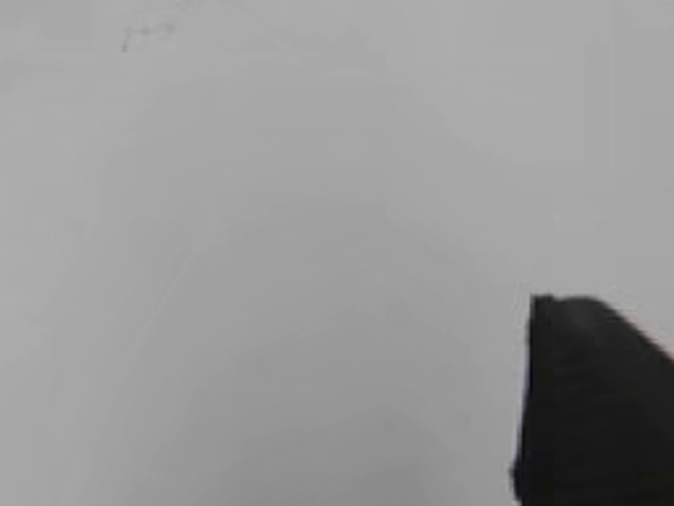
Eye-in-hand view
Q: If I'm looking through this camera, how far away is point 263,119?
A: Around 17.0 inches
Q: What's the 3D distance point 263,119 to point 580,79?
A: Around 4.4 inches
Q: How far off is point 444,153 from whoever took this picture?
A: Around 17.0 inches
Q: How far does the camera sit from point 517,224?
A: Around 16.5 inches
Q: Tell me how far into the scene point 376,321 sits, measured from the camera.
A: Around 15.6 inches
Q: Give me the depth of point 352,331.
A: Around 15.5 inches
